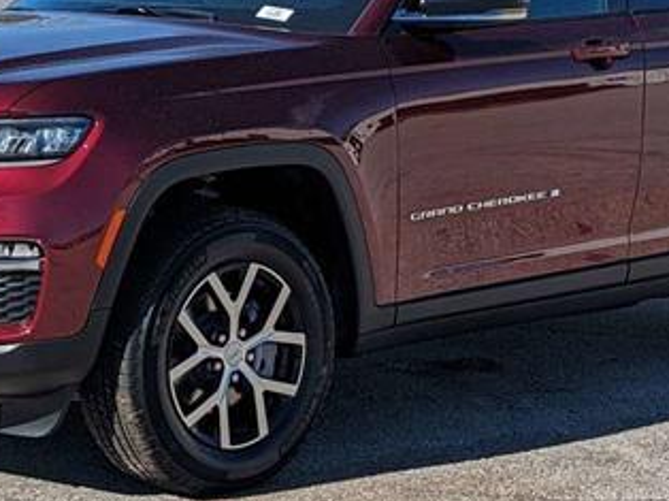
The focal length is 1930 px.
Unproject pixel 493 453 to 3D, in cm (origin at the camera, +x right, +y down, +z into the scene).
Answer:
(49, 63, 601)

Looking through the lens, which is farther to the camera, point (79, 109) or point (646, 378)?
point (646, 378)

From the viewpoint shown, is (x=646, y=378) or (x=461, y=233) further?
(x=646, y=378)

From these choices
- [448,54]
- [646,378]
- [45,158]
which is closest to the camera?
[45,158]

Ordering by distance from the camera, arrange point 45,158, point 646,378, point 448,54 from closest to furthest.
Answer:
point 45,158, point 448,54, point 646,378

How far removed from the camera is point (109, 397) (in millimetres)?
5246

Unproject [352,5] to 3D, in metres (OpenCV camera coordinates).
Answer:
(0.06, -0.75, 5.88)

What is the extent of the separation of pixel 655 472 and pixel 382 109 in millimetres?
1367

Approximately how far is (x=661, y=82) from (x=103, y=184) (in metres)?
2.29

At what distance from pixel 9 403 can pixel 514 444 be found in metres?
1.75

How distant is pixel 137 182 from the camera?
510cm

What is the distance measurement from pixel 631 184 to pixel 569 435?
87 cm

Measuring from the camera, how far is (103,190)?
5.03 metres

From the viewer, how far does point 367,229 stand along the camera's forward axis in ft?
18.6

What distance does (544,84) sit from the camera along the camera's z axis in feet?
20.1

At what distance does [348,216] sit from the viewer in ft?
18.5

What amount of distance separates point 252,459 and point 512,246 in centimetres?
117

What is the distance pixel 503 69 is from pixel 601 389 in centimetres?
143

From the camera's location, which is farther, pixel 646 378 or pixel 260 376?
pixel 646 378

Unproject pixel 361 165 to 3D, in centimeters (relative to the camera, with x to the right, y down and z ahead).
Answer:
(8, -25, 561)

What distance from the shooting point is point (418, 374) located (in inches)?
277

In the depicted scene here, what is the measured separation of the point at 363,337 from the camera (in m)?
5.83

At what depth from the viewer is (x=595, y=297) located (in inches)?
255
